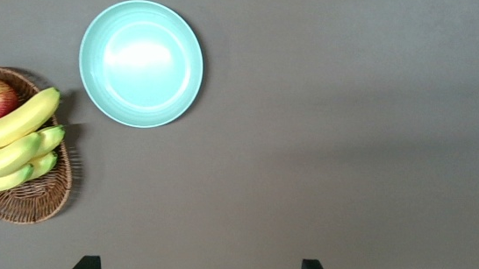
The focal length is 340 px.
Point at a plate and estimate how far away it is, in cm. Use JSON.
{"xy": [141, 54], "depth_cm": 55.2}
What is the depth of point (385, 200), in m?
0.60
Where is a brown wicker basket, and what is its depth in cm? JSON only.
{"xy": [36, 201], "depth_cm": 62.1}
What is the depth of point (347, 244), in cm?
62.8
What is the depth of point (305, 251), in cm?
63.5
